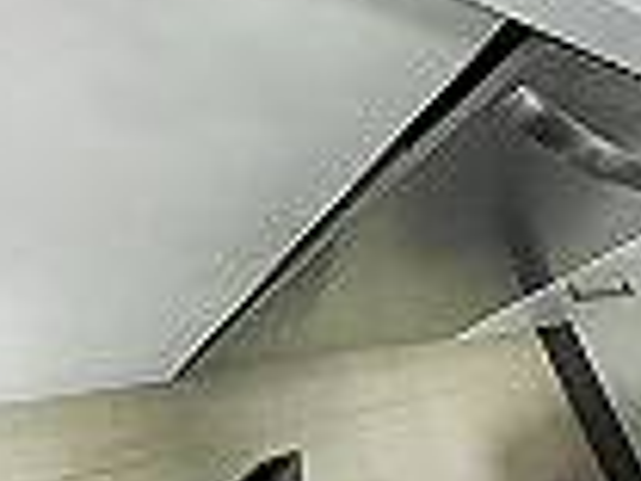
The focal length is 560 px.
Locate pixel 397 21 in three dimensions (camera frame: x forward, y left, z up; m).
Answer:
(0.337, -0.047, 0.133)

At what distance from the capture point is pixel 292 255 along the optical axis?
0.623 meters

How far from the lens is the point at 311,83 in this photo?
1.213ft

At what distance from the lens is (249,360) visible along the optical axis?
92.6cm

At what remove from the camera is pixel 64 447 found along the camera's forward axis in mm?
875

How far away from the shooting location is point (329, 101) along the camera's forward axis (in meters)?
0.390

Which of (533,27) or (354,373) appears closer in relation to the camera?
(533,27)

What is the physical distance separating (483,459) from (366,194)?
972 mm

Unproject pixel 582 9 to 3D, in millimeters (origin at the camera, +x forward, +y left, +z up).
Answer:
(330, -161, 143)

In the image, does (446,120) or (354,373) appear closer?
(446,120)

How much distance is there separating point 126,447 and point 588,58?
84.9 cm

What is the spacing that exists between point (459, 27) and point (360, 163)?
0.150 m

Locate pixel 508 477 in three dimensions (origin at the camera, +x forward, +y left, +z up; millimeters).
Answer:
(1251, -433, -548)

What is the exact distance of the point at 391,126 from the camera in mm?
434

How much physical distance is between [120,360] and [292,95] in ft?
1.769

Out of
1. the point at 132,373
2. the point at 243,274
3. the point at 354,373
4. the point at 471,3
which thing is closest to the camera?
the point at 471,3

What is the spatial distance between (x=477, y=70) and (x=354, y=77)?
93 millimetres

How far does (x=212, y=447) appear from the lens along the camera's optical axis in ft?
3.168

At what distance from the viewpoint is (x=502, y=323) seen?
1.275 metres

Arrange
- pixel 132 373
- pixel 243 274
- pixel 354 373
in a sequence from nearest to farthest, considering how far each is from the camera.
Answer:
pixel 243 274, pixel 132 373, pixel 354 373

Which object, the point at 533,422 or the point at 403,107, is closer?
the point at 403,107

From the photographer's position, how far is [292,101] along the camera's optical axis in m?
0.382

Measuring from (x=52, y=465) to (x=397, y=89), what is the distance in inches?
30.39
